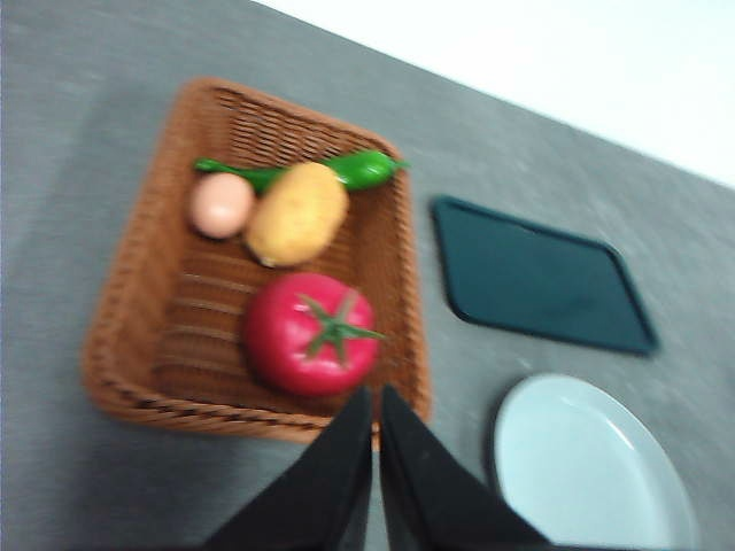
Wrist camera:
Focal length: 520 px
For reaching the pale pinkish fruit seen at <222, 202>, does the basket seen at <126, 297> go up or down in the picture?
a. up
b. down
Answer: a
In camera depth, does carrying the basket seen at <126, 297> to the green pepper take it farther from the lens or closer to the lens?
a. farther
b. closer
Answer: a
To bring the basket seen at <126, 297> to the green pepper, is the motion to the right or to the left in the image?
a. left
b. right
Answer: b
Camera directions only: what left/right, up/down and forward/back move takes the green pepper seen at <346, 169> to the orange-yellow round fruit seen at <295, 215>?
a. 0.031 metres right, then 0.048 metres down, then 0.076 metres back
b. 0.031 metres left, then 0.048 metres down, then 0.076 metres back
c. 0.031 metres right, then 0.048 metres up, then 0.076 metres back
d. 0.031 metres left, then 0.048 metres up, then 0.076 metres back
Answer: b
If the pale pinkish fruit seen at <222, 202> stays put, which way does the green pepper go to reach it, right or left?
a. right
b. left
Answer: b
